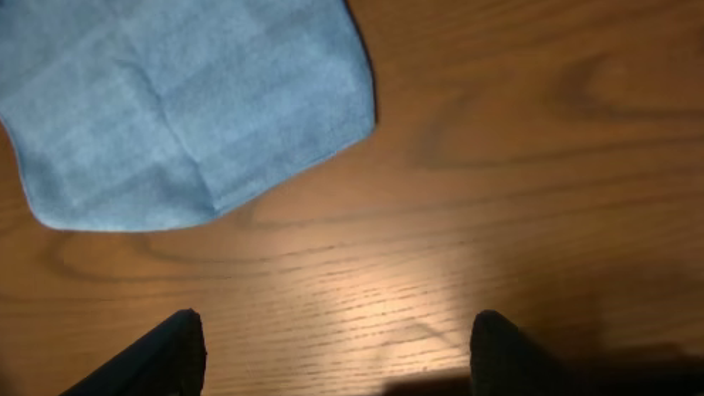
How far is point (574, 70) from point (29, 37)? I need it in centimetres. 39.5 cm
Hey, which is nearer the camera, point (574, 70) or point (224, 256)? Point (574, 70)
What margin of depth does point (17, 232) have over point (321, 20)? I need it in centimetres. 9.8 cm
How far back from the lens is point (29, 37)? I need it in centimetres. 34.4 cm
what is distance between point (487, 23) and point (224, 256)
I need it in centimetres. 24.5 cm
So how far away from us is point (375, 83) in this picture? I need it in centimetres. 29.9 cm
